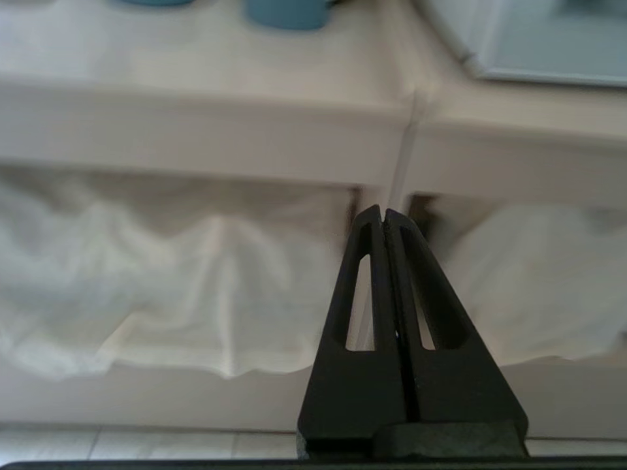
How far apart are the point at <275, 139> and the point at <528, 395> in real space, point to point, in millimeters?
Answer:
787 millimeters
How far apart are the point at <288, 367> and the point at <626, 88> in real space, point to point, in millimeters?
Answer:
681 millimeters
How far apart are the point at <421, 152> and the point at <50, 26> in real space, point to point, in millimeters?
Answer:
457 millimeters
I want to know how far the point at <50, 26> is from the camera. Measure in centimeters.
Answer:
The depth is 52.4 centimeters.
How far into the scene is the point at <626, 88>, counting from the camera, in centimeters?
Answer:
Depth: 52.7 centimeters.
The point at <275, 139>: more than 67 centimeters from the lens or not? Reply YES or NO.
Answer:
NO
